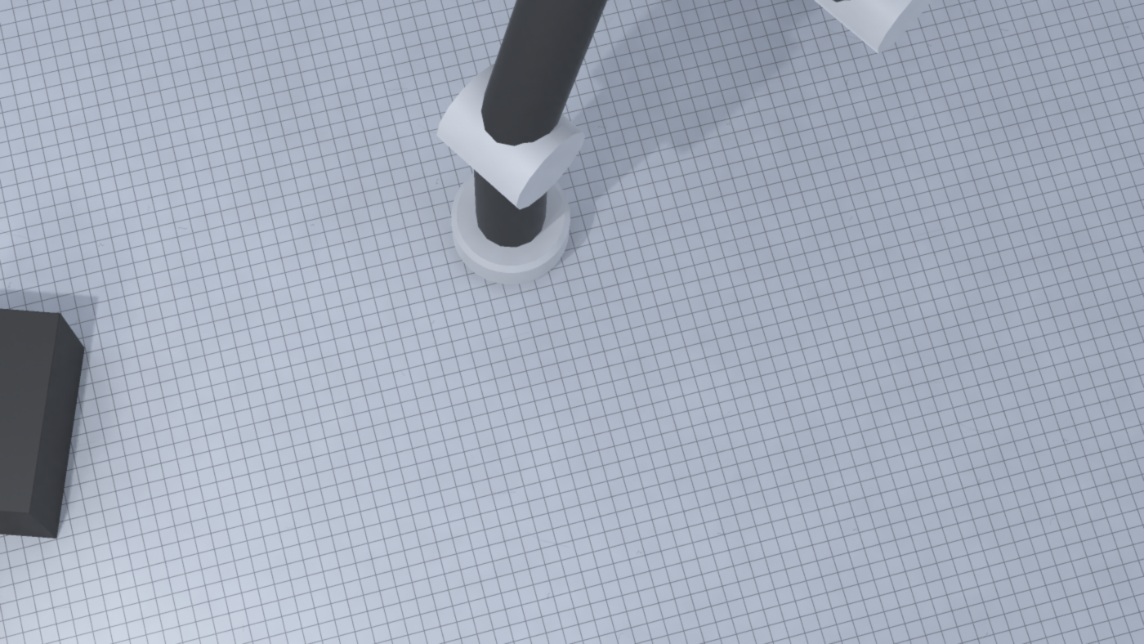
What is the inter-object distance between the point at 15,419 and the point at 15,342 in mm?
54

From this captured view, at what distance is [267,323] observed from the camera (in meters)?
1.499

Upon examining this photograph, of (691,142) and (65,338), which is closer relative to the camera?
(65,338)

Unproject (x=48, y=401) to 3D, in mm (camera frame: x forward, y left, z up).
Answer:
(1394, 349, -53)

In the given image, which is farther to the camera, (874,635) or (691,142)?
(691,142)

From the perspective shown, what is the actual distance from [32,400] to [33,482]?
5.6cm

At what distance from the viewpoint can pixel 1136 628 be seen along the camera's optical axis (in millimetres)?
1454

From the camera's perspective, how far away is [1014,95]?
156.7cm

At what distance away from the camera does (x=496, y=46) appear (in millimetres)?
1566

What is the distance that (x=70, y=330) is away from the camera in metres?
1.441

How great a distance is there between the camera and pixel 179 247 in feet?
4.965

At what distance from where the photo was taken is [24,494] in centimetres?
137.1

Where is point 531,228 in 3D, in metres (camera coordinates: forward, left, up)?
(1.458, 0.028, 0.065)

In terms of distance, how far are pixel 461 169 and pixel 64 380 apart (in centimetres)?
32.4

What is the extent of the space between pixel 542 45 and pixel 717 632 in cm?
45.1

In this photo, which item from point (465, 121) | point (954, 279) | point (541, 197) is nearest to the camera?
point (465, 121)

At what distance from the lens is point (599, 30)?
61.89 inches

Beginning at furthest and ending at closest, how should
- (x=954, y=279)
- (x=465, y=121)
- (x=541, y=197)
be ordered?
(x=954, y=279), (x=541, y=197), (x=465, y=121)

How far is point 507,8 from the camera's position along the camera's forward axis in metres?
1.575

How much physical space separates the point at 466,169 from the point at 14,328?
34.6cm

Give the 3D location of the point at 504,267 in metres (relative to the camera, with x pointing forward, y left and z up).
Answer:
(1.480, 0.048, 0.038)

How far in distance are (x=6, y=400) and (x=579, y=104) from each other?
0.468 metres

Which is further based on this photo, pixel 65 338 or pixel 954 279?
pixel 954 279
